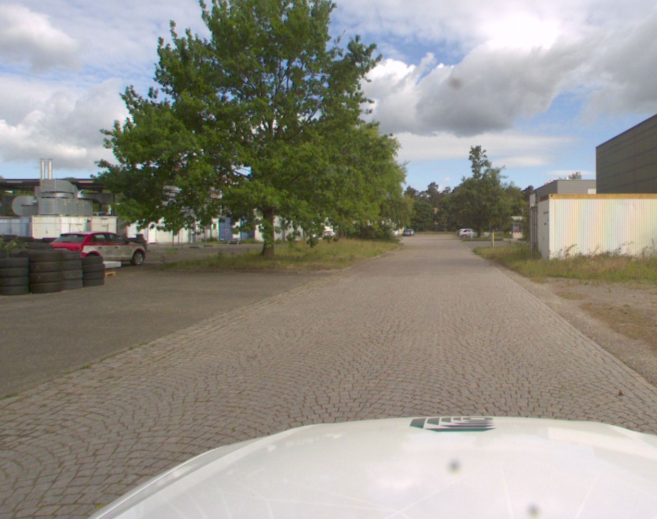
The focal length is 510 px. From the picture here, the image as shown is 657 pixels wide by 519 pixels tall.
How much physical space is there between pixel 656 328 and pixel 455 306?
3783 millimetres

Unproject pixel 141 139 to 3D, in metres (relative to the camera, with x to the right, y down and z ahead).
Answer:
(-5.66, -3.82, 17.70)

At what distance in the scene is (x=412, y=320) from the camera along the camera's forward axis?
859 centimetres

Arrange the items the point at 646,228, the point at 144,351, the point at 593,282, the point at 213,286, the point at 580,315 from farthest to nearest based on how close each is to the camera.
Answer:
the point at 646,228 → the point at 213,286 → the point at 593,282 → the point at 580,315 → the point at 144,351

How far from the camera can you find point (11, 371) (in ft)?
21.4

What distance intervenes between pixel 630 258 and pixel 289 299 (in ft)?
39.4

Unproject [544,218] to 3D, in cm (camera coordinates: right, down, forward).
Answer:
(864, -156, 1877)

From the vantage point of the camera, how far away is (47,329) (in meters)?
8.93

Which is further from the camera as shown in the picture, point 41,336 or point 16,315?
point 16,315

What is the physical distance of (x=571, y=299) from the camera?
10042mm

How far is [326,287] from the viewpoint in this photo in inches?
573

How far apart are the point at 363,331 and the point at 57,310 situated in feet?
20.7

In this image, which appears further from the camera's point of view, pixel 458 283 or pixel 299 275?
pixel 299 275

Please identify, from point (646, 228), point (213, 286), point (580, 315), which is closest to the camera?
point (580, 315)

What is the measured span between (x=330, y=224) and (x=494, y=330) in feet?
42.6

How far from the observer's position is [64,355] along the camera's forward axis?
719 cm

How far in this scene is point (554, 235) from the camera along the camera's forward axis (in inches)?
700

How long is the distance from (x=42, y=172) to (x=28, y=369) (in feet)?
205

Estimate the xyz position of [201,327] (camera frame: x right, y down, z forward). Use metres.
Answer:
(-1.92, 1.07, 9.03)

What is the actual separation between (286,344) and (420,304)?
12.9 feet

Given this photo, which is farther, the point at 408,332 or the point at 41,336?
the point at 41,336

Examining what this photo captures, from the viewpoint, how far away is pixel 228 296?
12726mm

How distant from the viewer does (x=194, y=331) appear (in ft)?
28.2
